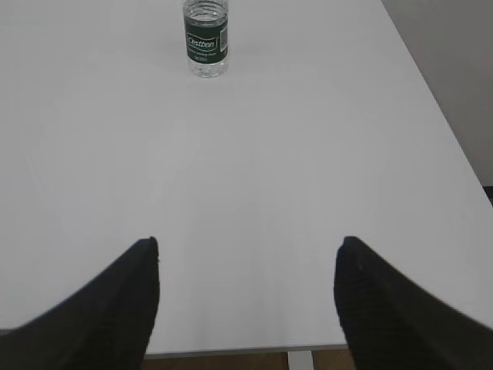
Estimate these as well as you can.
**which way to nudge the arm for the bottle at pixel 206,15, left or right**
Left.

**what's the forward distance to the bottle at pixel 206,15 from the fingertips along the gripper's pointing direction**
16.3 inches.

